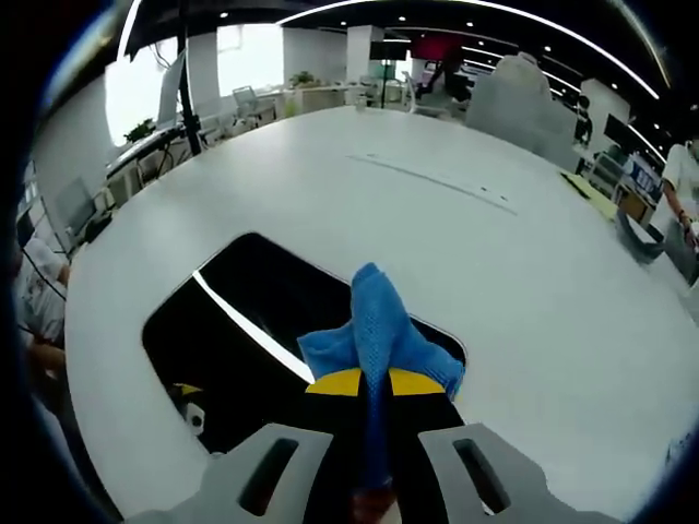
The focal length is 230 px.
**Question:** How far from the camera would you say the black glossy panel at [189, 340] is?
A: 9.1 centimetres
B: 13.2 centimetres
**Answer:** B

